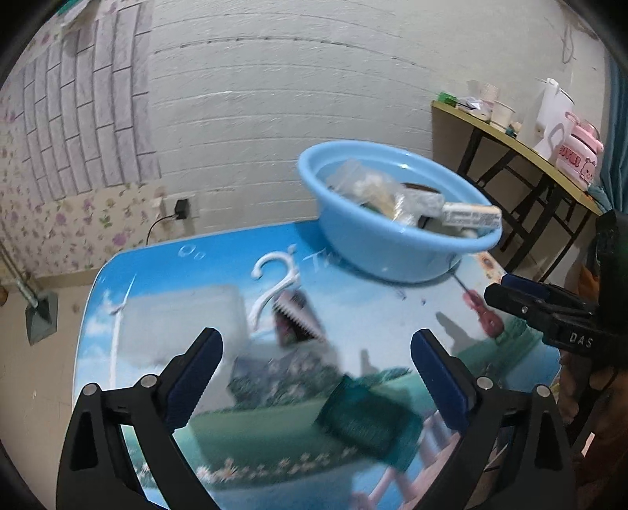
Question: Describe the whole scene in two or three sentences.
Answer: A table with a landscape-like print holds a light blue basin filled with packets and boxes, along with a white hook-shaped item, a teal packet and a red-handled tool. Black gripper jaws reach in from the bottom, and another black device is at the right edge. Behind are a white brick-patterned wall, floral wallpaper and a side table with a white jug and a pink container.

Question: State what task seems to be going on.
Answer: Household items on the table seem to be getting sorted or tidied, perhaps into the basin.

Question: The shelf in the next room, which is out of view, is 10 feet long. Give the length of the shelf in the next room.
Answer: 10 feet

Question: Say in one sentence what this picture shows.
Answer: A gripper faces a table with a colourful printed top, which holds a light blue basin of assorted items and several loose objects, in front of a white brick-patterned wall.

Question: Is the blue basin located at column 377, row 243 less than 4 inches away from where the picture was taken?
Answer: No.

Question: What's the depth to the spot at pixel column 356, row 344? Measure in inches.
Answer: Roughly 8 inches.

